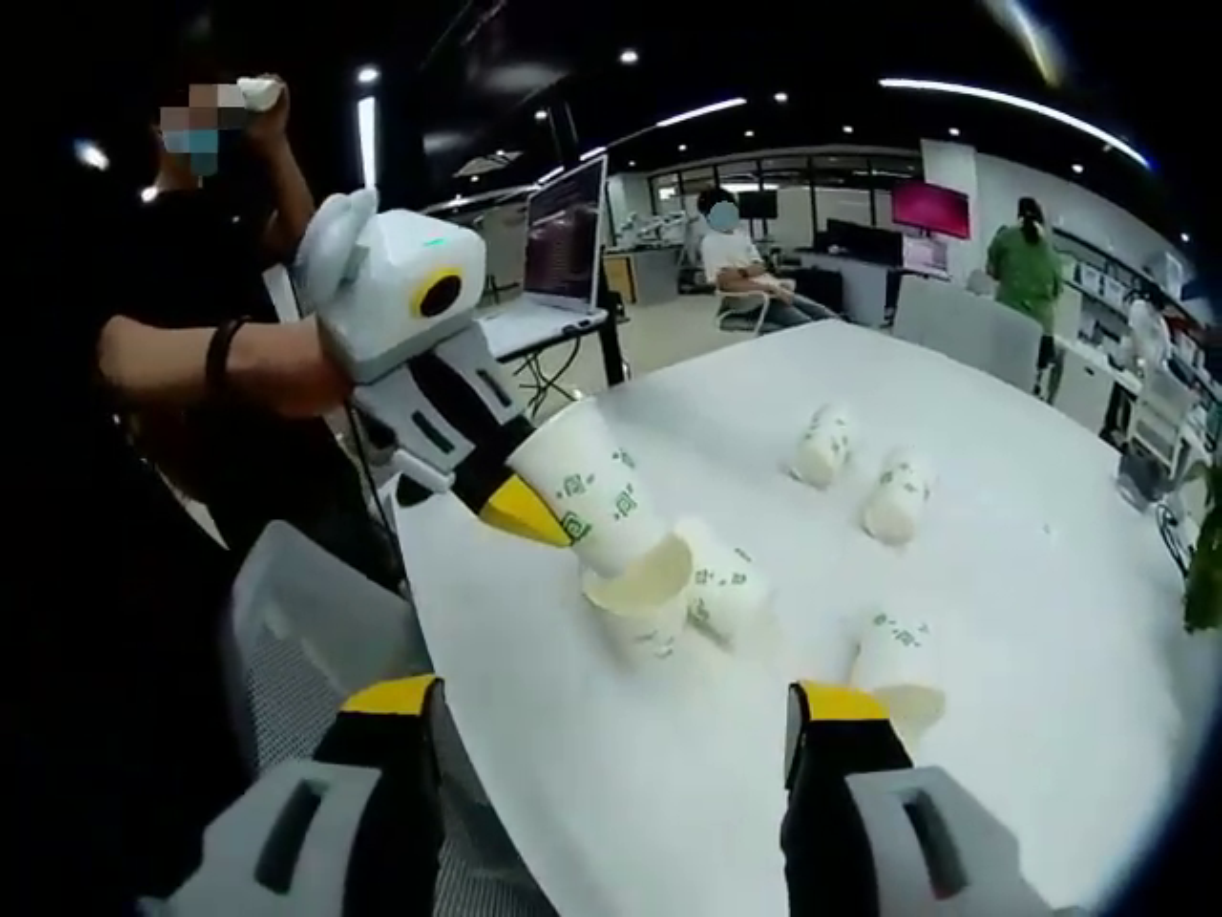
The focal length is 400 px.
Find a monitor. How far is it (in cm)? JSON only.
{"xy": [566, 209], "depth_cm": 54.1}
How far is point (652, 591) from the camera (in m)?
0.226
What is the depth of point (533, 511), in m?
0.195
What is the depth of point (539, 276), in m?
0.688
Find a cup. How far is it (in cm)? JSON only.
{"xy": [569, 463], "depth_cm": 18.9}
